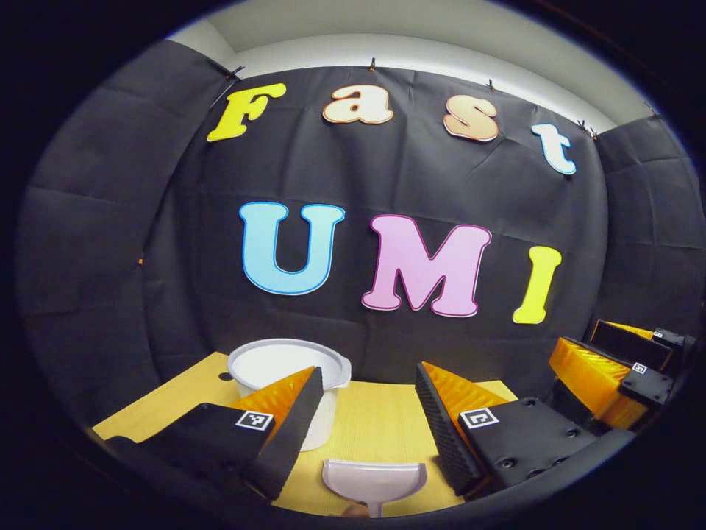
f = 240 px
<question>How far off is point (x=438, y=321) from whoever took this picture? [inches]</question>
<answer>18.2 inches</answer>
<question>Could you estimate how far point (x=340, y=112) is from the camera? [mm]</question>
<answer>417 millimeters</answer>
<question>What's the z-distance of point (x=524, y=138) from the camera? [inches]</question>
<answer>14.8 inches</answer>
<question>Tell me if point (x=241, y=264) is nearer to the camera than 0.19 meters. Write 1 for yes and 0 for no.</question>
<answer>0</answer>
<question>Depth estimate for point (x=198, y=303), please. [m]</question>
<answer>0.510 meters</answer>
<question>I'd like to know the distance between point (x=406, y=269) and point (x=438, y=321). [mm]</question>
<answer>146 millimeters</answer>
